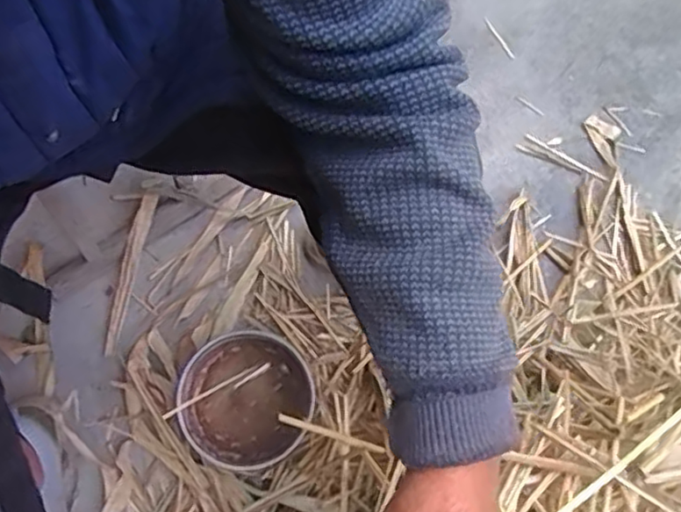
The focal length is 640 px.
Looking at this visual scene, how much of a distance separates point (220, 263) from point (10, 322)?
0.927 feet

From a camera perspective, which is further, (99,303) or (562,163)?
(562,163)

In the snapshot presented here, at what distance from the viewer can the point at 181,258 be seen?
894 mm

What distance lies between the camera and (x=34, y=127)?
0.308 meters

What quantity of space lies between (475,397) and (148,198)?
0.671 metres

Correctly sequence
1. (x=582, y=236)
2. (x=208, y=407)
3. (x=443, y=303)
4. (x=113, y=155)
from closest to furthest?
(x=443, y=303)
(x=113, y=155)
(x=208, y=407)
(x=582, y=236)

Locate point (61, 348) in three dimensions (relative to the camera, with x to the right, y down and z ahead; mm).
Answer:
(-367, 121, 839)

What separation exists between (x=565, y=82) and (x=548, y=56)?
56 millimetres

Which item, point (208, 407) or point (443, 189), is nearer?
point (443, 189)

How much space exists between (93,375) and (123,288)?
0.120 metres

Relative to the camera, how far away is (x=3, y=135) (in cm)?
30.0

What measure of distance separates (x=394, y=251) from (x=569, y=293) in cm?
61.0

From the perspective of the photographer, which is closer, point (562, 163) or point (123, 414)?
point (123, 414)

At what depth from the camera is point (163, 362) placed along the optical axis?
840 millimetres

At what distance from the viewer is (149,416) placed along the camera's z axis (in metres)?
0.806

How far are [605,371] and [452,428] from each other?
1.716ft

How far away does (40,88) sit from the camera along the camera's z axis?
0.957 ft

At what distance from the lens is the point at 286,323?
0.863 metres

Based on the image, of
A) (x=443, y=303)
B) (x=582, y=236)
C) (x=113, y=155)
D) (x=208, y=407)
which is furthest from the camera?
(x=582, y=236)

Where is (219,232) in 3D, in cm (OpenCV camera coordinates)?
(-17.2, -3.4, 90.7)

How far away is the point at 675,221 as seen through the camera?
0.939m

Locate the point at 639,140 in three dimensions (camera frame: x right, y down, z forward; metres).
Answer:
(0.465, -0.180, 0.985)

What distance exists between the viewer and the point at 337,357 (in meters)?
0.853
